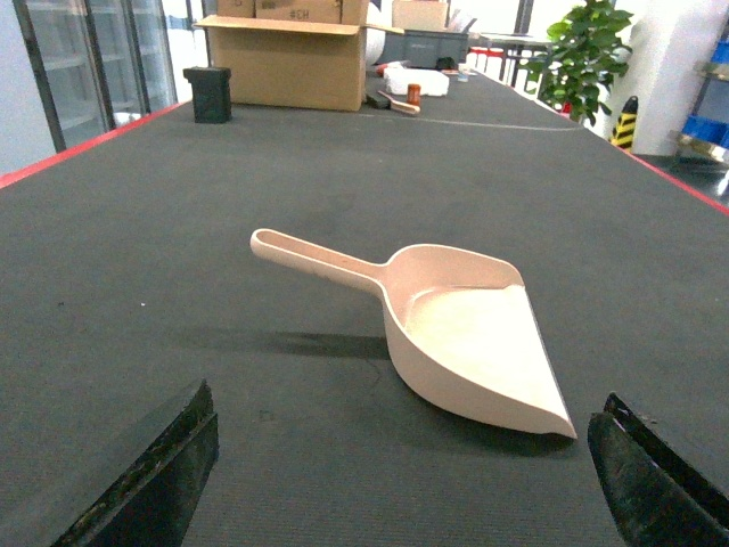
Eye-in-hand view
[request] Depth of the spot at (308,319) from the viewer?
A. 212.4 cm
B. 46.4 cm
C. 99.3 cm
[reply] B
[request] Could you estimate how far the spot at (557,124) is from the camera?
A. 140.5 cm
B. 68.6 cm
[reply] A
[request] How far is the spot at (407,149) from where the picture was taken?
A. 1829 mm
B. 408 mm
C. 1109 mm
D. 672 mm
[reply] C
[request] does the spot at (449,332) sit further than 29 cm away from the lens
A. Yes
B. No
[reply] A
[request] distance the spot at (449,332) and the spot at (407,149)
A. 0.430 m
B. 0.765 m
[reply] B
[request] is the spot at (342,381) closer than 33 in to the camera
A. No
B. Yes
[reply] B
